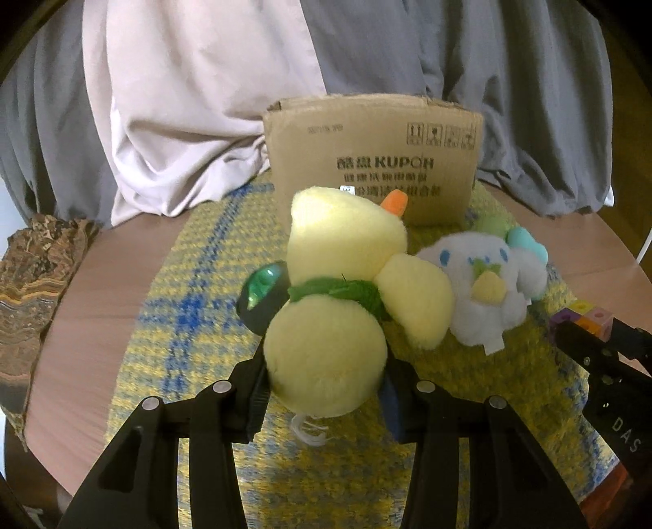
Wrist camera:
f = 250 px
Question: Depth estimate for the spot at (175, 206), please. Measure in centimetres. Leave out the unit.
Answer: 39.1

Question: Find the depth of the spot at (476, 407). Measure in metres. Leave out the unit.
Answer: 0.064

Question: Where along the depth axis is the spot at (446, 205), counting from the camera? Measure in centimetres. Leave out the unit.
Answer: 26.9

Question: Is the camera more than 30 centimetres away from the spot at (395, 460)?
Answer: no

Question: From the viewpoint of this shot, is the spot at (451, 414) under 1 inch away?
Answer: no

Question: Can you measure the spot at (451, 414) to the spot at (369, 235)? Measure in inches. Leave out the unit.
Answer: 3.2

